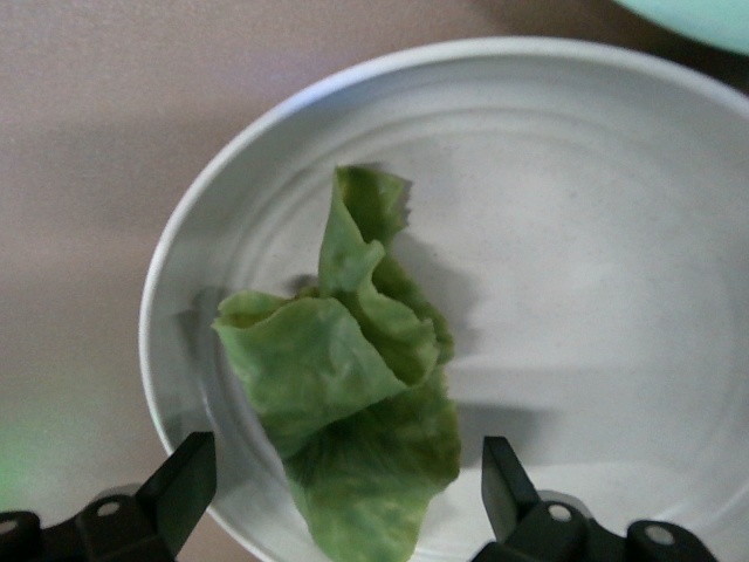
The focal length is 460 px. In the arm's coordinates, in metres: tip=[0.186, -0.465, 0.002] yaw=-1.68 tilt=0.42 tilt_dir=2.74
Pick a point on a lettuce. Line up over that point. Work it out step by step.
Lettuce: pixel (336, 363)
Where the gripper would land: (349, 457)
Gap right in the image: about 0.003 m
Gap up in the image: about 0.058 m
Image right, in the arm's axes = (cos(yaw), sin(yaw)) = (cos(-1.68), sin(-1.68)) = (-0.109, -0.994)
Image up, in the arm's axes = (-sin(yaw), cos(yaw)) = (0.994, -0.109)
Move = gap right * image right + gap up * image up = 0.003 * (-0.109, -0.994) + 0.058 * (0.994, -0.109) = (0.057, -0.009) m
New position = tip + move = (0.186, -0.465) + (0.057, -0.009) = (0.243, -0.474) m
Length of the move = sqrt(0.057^2 + (-0.009)^2) = 0.058 m
Lined up before moving (within 0.02 m)? 0.058 >= 0.02, so no
